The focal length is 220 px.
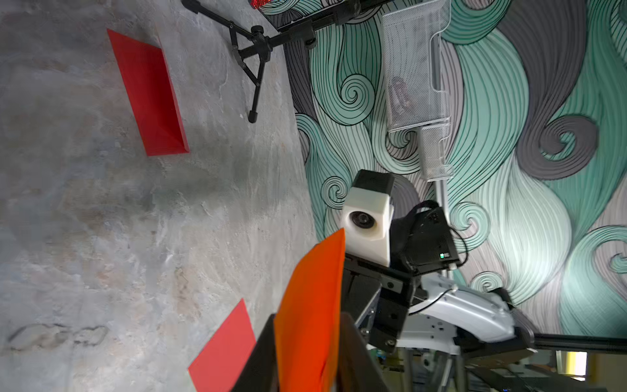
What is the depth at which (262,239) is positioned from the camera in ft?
1.464

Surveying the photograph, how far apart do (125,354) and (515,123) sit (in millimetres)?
905

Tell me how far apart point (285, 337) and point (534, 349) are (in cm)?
48.9

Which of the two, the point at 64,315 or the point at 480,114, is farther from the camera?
the point at 480,114

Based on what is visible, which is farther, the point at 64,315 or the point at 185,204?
the point at 185,204

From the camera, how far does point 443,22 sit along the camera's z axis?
0.552 meters

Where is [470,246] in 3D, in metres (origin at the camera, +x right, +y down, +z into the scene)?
(0.520, 0.142, 0.709)

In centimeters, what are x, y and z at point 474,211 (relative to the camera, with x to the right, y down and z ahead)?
(51.5, 3.3, 68.2)

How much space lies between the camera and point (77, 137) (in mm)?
190

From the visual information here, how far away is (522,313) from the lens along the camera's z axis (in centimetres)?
70.9

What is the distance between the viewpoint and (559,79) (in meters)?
0.558

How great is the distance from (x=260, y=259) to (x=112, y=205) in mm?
263

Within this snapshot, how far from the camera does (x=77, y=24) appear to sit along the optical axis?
0.199 meters

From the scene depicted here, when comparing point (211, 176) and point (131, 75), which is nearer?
point (131, 75)

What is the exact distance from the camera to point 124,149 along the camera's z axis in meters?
0.224

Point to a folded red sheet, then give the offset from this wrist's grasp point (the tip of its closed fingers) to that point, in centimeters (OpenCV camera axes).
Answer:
(149, 95), offset (-18.5, -16.4, 15.8)

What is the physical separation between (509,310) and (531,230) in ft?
1.434

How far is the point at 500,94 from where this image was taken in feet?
1.965
